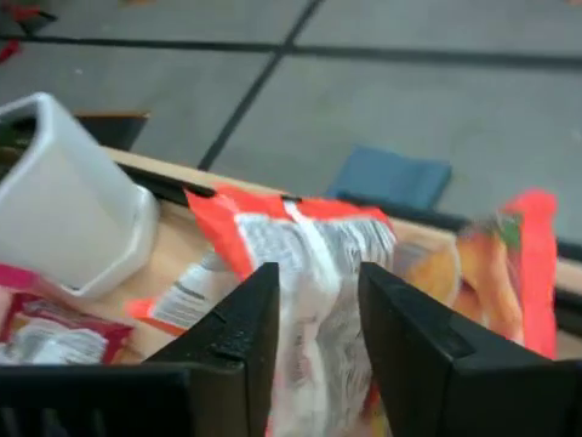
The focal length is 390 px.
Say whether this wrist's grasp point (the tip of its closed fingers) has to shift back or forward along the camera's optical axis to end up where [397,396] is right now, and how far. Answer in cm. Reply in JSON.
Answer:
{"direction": "back", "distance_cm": 3.0}

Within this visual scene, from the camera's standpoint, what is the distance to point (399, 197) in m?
1.255

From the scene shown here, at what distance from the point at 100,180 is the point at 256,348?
1.005 ft

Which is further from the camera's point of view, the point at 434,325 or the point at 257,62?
the point at 257,62

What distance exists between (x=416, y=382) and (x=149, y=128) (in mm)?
2137

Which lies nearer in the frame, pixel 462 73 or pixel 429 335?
pixel 429 335

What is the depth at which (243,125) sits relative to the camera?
1.732 meters

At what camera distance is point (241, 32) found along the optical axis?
2.118 meters

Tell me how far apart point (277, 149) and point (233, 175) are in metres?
0.204

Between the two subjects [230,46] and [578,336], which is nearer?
[578,336]

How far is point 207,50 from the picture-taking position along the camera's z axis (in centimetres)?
216.4

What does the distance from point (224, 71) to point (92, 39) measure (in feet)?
5.163

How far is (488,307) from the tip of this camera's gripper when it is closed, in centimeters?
7.4

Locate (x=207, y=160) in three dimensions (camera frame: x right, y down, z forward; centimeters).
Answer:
(-36.1, -25.1, 172.0)

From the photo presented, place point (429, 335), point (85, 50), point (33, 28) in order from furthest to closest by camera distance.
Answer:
1. point (33, 28)
2. point (85, 50)
3. point (429, 335)

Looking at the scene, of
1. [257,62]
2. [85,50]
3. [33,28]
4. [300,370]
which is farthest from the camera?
[33,28]

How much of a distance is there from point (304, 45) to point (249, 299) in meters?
1.953

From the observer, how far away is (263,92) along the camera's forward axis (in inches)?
70.49

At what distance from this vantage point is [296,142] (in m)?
1.558

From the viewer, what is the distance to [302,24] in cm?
193.4

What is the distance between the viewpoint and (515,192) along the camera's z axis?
1.135 metres

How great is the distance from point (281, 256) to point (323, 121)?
57.02 inches

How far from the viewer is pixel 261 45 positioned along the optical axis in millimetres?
1987

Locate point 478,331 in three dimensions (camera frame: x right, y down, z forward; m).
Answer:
(0.032, 0.019, 0.068)

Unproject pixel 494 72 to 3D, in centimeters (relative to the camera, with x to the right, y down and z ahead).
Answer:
(70.7, -50.9, 136.6)

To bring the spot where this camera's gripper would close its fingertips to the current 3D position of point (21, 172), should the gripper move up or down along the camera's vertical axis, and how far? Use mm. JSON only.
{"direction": "up", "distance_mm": 49}

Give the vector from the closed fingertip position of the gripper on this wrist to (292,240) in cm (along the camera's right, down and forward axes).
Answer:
(-1.0, -0.8, 6.8)
